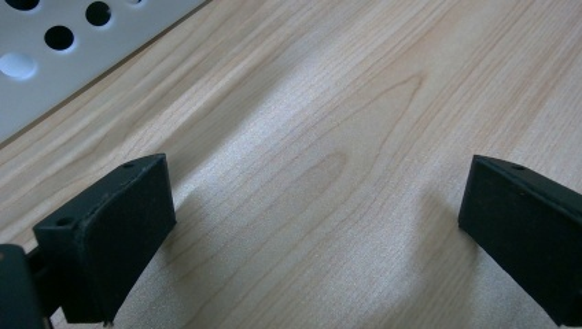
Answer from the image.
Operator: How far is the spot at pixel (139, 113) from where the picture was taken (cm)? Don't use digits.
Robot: Eleven centimetres.
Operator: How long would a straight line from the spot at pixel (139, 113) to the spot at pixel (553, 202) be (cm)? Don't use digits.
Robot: Thirteen centimetres.
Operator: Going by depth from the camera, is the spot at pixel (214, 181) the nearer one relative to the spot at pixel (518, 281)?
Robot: No.
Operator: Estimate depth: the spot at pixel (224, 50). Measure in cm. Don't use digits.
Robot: Thirteen centimetres.
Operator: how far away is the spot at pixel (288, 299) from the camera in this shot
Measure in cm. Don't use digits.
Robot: Nine centimetres.
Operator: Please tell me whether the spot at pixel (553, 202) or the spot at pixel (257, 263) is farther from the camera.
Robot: The spot at pixel (257, 263).
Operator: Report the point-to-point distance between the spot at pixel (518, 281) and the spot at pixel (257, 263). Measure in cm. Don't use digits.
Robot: Seven centimetres.
